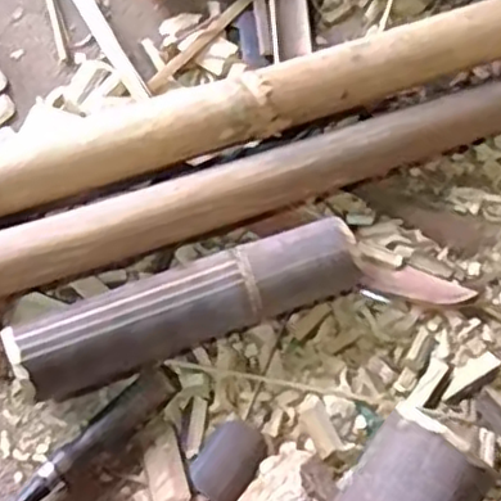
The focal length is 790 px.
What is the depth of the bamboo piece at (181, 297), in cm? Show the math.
Edges: (14, 372), (354, 245)
True span ≈ 27.2 cm
Span in the image = √((354 − 14)² + (372 − 245)²) = 363 px
Distance from the camera = focal length × true span ÷ span in the image = 790 × 27.2 ÷ 363 = 59.2 cm
